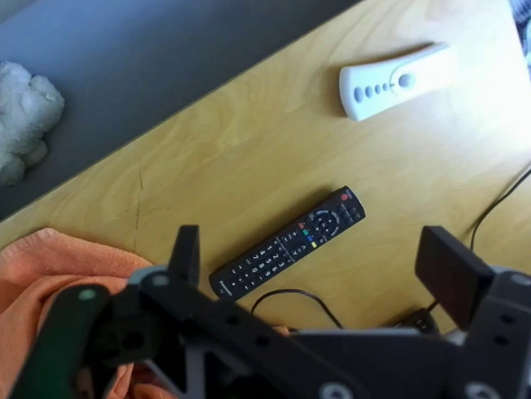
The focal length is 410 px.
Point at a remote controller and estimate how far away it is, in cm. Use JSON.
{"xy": [288, 244], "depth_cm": 50.2}
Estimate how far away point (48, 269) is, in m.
0.50
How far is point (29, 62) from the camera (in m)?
0.63
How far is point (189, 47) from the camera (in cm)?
65.0
